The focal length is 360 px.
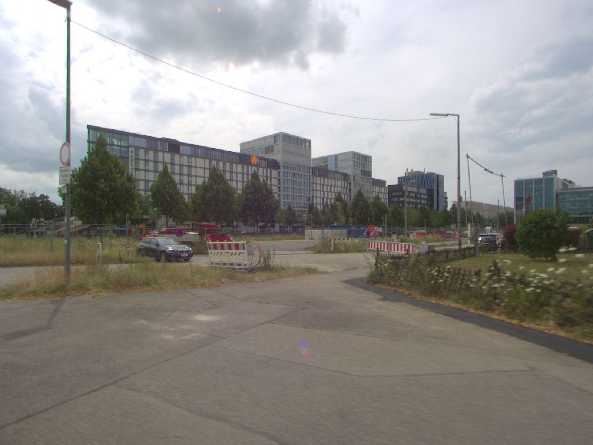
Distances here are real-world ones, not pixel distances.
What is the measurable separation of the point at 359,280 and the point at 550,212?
917 cm

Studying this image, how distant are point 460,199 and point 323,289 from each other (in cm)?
1195

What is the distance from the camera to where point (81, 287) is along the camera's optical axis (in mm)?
8391

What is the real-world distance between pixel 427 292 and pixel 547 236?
10.2 metres

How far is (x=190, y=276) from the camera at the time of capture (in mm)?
10462

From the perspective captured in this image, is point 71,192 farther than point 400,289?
Yes

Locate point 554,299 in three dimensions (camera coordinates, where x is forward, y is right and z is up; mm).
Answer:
(5715, 3869, -1115)

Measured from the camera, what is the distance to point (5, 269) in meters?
15.2

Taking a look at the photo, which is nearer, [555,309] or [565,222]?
[555,309]

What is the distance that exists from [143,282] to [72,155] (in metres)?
3.56

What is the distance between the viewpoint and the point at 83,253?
18.8m

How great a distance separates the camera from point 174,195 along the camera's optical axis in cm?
5746

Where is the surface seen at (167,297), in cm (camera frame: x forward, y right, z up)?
(786, -285, -159)

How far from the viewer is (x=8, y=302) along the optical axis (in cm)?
746

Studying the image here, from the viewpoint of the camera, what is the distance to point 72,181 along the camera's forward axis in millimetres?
8865

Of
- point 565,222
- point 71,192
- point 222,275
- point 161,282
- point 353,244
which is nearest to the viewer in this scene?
point 161,282

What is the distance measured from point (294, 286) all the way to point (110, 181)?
47.1m

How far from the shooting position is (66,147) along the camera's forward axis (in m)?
9.10

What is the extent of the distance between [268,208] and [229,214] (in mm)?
9056

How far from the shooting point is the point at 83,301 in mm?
7138

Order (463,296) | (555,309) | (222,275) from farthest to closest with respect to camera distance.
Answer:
(222,275), (463,296), (555,309)

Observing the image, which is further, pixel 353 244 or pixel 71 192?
pixel 71 192

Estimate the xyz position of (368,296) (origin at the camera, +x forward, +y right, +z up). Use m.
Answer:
(8.36, 1.61, -1.63)
